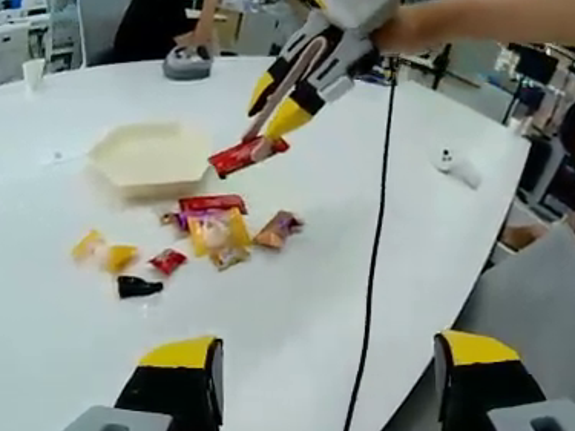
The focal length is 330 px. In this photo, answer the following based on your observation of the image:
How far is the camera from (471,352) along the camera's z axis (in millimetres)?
85

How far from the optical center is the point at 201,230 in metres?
0.38

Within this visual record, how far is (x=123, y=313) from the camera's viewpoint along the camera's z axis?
290 mm

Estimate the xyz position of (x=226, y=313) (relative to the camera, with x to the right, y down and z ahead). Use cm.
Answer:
(-6.4, 10.1, 32.2)

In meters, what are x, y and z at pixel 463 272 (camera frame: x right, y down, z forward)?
(0.265, 0.092, 0.439)

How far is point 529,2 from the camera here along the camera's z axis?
185mm

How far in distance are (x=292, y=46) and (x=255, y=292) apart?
10.30 inches

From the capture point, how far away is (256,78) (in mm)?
1028

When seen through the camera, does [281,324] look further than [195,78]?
No

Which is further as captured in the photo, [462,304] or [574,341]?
[462,304]

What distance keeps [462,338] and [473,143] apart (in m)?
1.13

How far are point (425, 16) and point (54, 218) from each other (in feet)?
1.64

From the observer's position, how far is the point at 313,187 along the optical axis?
1.795 feet

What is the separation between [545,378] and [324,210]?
38.5 centimetres

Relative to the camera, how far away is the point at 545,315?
0.904ft

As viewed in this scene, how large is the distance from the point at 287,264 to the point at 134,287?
0.601 ft

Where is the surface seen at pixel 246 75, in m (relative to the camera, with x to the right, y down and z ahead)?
(-0.151, -0.474, 1.039)

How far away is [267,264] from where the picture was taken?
389mm

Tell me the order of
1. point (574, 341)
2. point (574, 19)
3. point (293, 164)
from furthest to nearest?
point (293, 164), point (574, 341), point (574, 19)

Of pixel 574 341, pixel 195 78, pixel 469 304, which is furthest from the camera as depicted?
pixel 195 78

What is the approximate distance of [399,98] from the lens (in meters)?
1.25

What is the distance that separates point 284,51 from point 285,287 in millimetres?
256

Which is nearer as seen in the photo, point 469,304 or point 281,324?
point 281,324
